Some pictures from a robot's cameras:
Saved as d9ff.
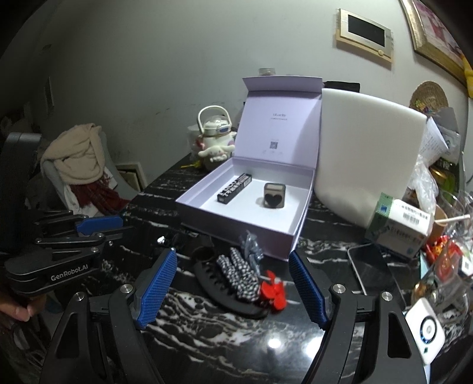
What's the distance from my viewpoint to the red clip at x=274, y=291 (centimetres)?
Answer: roughly 20.0 cm
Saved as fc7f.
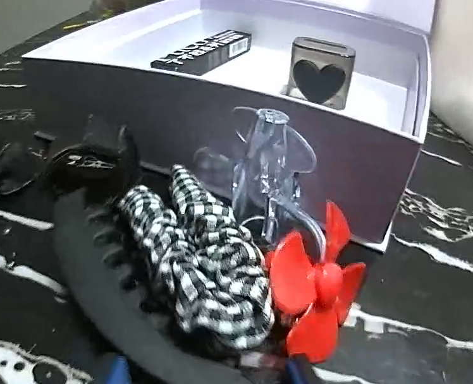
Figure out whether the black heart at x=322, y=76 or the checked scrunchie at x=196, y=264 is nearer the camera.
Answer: the checked scrunchie
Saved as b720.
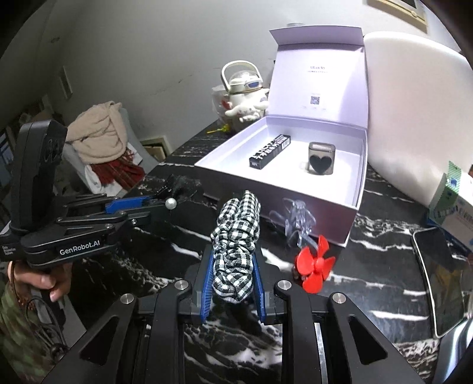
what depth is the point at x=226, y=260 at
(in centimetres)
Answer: roughly 10.5 cm
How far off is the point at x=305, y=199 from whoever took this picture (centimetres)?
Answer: roughly 17.1 cm
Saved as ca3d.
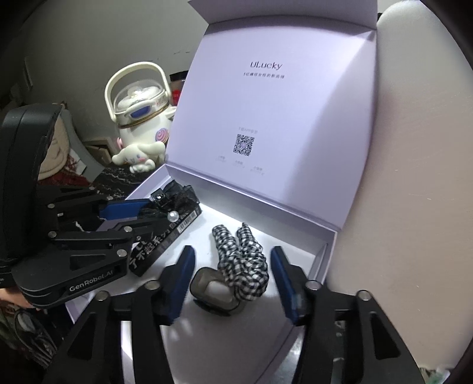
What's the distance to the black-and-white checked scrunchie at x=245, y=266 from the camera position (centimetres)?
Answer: roughly 13.5 cm
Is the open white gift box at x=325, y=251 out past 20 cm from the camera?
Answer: no
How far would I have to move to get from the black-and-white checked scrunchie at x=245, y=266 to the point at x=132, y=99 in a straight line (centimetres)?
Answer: roughly 23.1 cm
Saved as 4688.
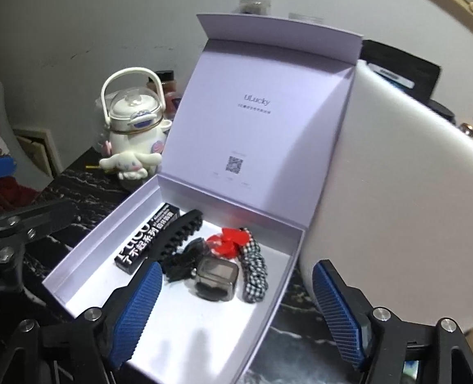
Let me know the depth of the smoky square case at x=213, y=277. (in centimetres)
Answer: roughly 24.8 cm
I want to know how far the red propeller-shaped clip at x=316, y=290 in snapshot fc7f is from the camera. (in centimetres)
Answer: roughly 11.7 cm
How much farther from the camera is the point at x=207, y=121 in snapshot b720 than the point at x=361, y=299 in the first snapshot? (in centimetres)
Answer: 69.8 cm
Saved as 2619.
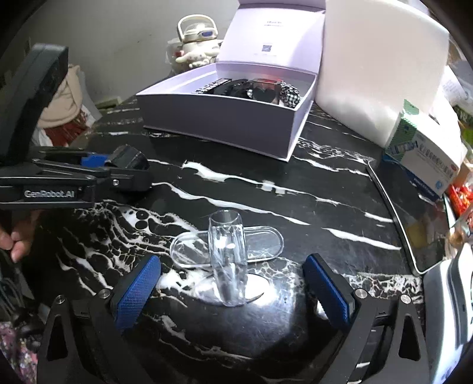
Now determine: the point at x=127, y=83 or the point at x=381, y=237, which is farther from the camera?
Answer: the point at x=127, y=83
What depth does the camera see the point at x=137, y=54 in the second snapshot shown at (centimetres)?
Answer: roughly 30.4 cm
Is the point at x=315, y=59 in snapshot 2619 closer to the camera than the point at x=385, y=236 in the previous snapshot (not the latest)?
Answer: no
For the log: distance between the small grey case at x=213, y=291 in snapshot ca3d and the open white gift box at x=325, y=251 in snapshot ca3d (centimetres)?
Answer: roughly 10.4 cm
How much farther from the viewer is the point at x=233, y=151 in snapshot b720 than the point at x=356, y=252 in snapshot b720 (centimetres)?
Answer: roughly 15.3 cm
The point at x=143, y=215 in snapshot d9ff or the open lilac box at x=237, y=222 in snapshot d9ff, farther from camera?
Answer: the point at x=143, y=215 in snapshot d9ff
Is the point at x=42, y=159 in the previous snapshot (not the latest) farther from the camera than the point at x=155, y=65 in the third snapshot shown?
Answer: yes
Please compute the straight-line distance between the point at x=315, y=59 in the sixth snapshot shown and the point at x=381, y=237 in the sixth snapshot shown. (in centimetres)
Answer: roughly 32.7 cm
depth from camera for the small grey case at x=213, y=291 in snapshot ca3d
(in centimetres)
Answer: roughly 13.2 cm
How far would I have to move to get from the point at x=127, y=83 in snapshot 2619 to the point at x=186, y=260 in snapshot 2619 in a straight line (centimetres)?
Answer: roughly 97.9 cm
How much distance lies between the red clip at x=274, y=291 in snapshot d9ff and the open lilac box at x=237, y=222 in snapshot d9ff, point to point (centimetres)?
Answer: roughly 11.7 cm
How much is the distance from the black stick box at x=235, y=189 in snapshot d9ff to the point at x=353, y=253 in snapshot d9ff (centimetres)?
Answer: roughly 28.1 cm
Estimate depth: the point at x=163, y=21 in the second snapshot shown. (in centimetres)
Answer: roughly 32.2 cm
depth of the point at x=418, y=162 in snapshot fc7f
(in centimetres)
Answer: roughly 23.5 cm
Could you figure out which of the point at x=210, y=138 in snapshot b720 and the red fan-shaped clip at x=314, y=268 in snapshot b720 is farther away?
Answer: the point at x=210, y=138 in snapshot b720
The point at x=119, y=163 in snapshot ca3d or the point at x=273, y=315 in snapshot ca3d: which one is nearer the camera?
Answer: the point at x=273, y=315 in snapshot ca3d
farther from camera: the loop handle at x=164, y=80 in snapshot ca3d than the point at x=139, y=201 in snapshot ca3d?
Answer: yes
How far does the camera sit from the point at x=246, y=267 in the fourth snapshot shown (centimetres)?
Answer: roughly 13.4 cm
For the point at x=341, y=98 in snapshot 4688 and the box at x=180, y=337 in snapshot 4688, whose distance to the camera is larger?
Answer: the point at x=341, y=98 in snapshot 4688
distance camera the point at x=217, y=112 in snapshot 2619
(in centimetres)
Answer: roughly 17.3 cm
